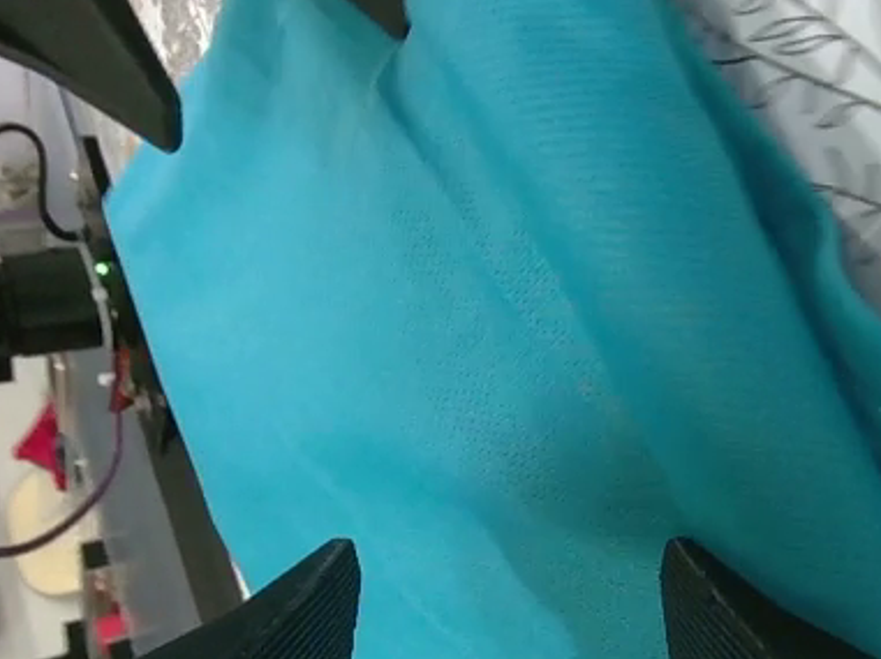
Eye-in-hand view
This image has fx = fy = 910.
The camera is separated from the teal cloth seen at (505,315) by seven inches.
